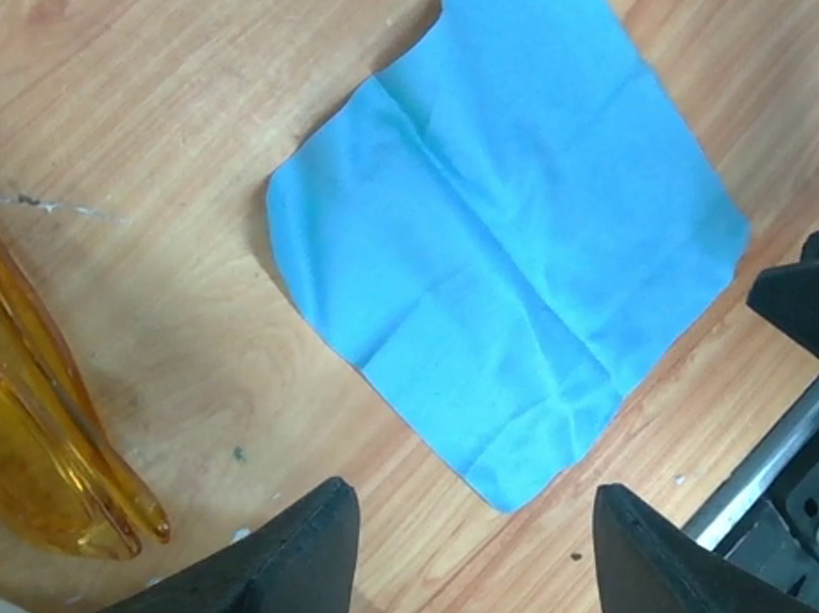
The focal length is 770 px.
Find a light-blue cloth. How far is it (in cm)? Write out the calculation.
Location: (506, 222)
Opposite edges: (371, 380), (648, 69)
Size in the image = sqrt((648 - 371)^2 + (380 - 69)^2) = 416 px
Real size ≈ 12.7 cm
Distance from the camera = focal length * real size / size in the image = 770 * 12.7 / 416 = 23.5 cm
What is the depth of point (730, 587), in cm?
9.2
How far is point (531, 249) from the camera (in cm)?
23.7
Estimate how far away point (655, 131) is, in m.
0.243
